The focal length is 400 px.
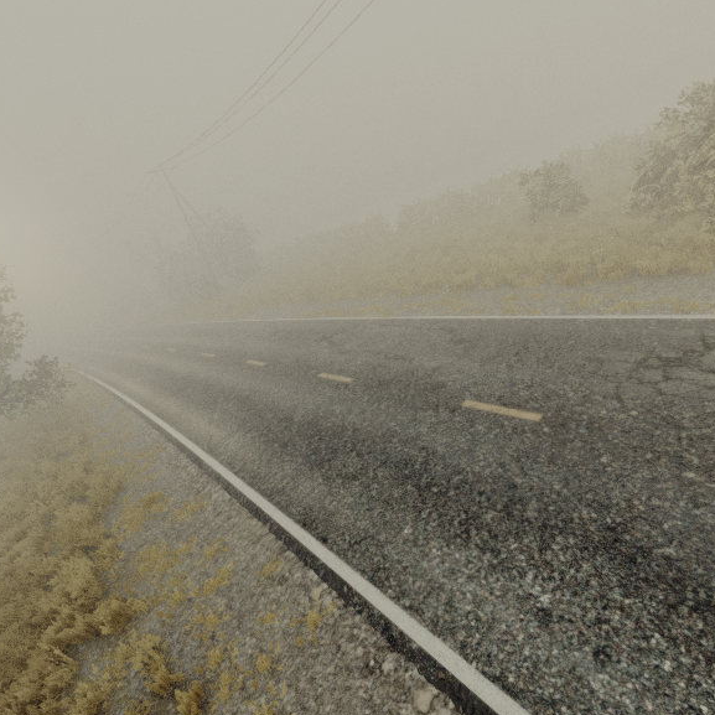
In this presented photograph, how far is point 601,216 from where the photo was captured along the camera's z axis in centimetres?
1378

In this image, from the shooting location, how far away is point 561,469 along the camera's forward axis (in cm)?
538

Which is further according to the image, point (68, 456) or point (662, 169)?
point (68, 456)

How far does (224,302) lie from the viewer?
29190mm

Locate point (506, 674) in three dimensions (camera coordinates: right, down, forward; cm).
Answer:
(141, 299, 377)

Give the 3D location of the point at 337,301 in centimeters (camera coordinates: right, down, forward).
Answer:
(-94, -270, 1900)

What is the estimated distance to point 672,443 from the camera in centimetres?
504

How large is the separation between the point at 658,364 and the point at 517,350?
2.56 meters

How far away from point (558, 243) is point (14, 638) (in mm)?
16780

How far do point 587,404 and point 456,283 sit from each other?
8155mm

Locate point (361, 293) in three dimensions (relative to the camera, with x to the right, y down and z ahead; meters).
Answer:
(0.18, -3.01, 18.31)

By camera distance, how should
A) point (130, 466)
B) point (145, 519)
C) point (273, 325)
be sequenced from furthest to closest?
point (273, 325) → point (130, 466) → point (145, 519)

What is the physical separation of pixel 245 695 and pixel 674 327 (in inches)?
345

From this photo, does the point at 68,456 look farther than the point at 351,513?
Yes

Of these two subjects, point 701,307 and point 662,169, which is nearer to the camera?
point 701,307

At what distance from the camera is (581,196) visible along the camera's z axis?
15502 millimetres

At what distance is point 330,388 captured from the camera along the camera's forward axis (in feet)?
34.0

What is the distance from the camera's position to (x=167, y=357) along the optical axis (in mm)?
21573

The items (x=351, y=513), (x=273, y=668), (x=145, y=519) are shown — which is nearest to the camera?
(x=273, y=668)

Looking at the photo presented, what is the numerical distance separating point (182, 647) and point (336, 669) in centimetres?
252
